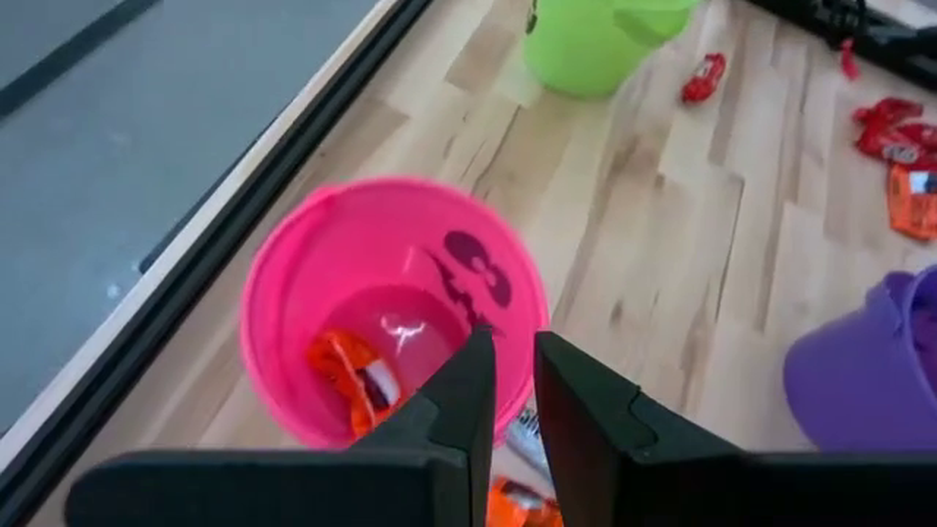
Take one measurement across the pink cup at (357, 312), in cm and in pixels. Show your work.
Real span ≈ 14.3 cm
Edge pixels: (242, 319), (544, 302)
Apparent span = sqrt((544 - 242)^2 + (319 - 302)^2) = 302 px
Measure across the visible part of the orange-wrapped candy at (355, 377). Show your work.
Real span ≈ 3.4 cm
Edge pixels: (336, 389), (383, 360)
Apparent span = sqrt((383 - 336)^2 + (389 - 360)^2) = 55 px
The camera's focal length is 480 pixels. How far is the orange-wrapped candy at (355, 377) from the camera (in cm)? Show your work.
Distance = focal length * real span / apparent span = 480 * 3.4 / 55 = 29.7 cm
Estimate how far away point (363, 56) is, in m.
0.411
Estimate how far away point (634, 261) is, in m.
0.402
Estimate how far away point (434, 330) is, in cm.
34.0
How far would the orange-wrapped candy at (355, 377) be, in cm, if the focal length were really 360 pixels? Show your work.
Distance = focal length * real span / apparent span = 360 * 3.4 / 55 = 22.3 cm
